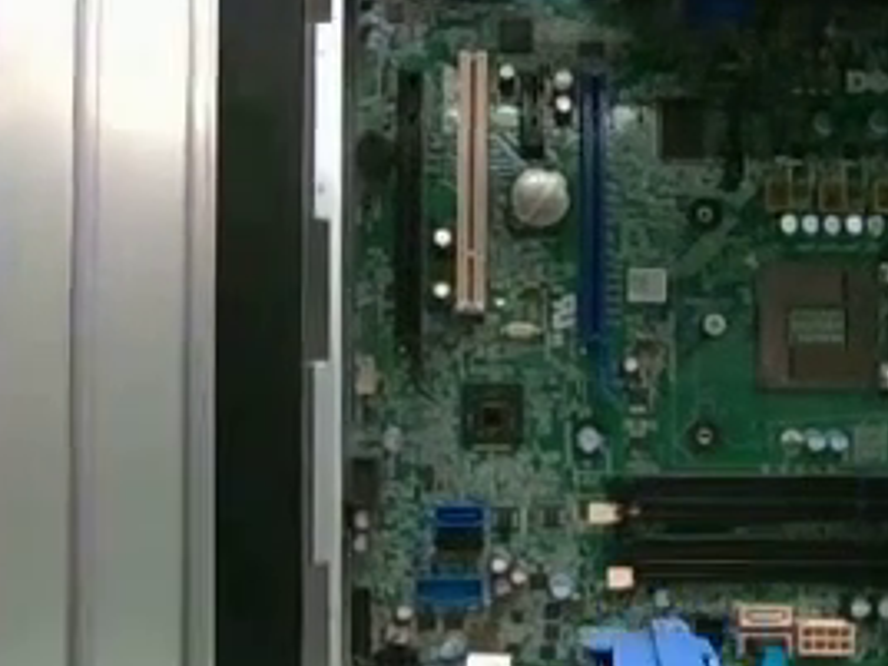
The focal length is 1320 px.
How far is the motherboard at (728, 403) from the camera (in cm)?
44.3
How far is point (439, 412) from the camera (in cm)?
43.9
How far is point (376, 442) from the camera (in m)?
0.439
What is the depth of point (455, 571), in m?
0.437
